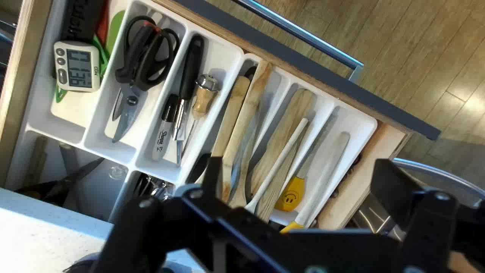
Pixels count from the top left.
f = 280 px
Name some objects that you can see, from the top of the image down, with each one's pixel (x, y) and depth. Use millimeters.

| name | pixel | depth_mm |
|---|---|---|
| white digital timer | [77, 67] | 458 |
| black scissors | [140, 71] | 456 |
| wooden handled tool | [207, 88] | 480 |
| wooden handled tool | [252, 99] | 465 |
| wooden handled tool | [301, 101] | 521 |
| white plastic drawer organizer | [82, 121] | 519 |
| open drawer | [377, 129] | 550 |
| black marker | [162, 138] | 529 |
| wooden handled tool | [337, 149] | 570 |
| wooden handled tool | [38, 156] | 531 |
| black scissors | [55, 192] | 524 |
| wooden handled tool | [266, 204] | 552 |

